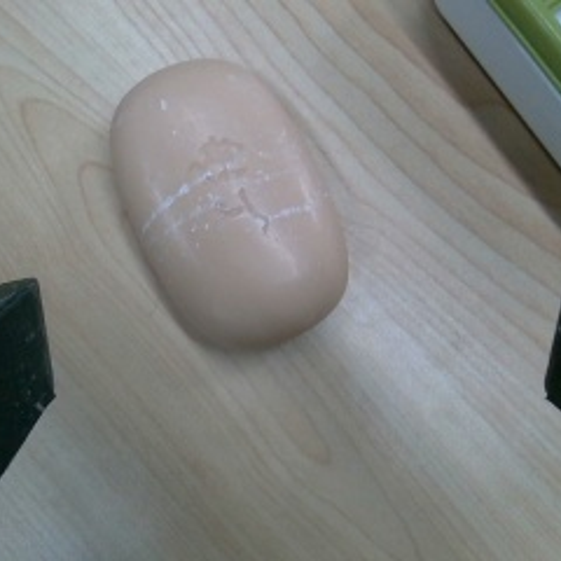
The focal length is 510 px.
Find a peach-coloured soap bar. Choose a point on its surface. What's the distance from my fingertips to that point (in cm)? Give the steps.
Where the fingertips would meet: at (310, 309), depth ≈ 11.2 cm
Peach-coloured soap bar: at (232, 213), depth ≈ 14.4 cm
Forward = object depth - fingertip depth = 14.4 - 11.2 = 3.2 cm
Right of the fingertips ≈ -1.9 cm
Down from the fingertips ≈ -2.5 cm
Total distance = sqrt(forward^2 + right^2 + down^2) = sqrt(3.2^2 + (-1.9)^2 + (-2.5)^2) = 4.5 cm
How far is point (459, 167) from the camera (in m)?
0.179
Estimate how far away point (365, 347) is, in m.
0.167
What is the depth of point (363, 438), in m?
0.163
